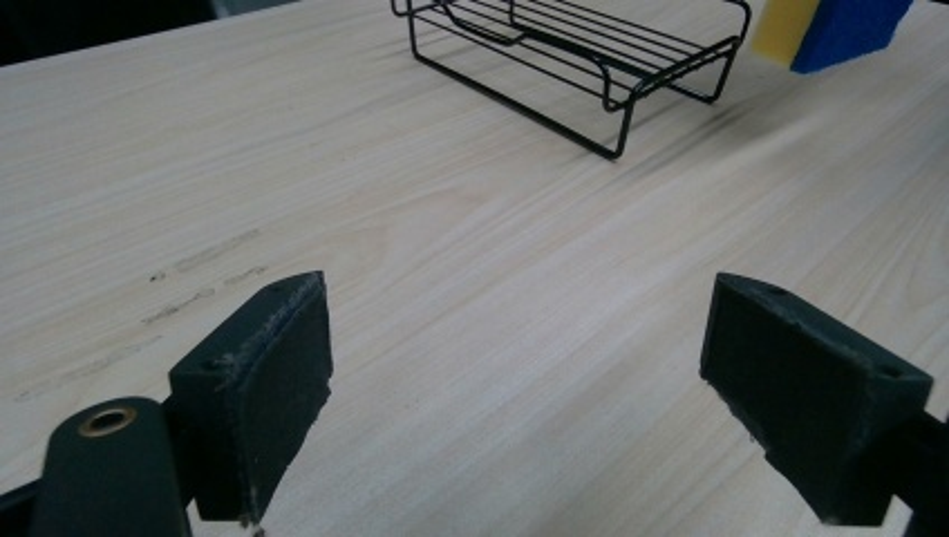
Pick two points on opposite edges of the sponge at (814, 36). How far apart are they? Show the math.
Actual size ≈ 7.1 cm
Opposite edges: (755, 36), (891, 36)
Size in the image = 891 − 755 = 136 px
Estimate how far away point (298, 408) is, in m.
0.086
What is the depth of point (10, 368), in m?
0.188
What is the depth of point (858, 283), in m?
0.215
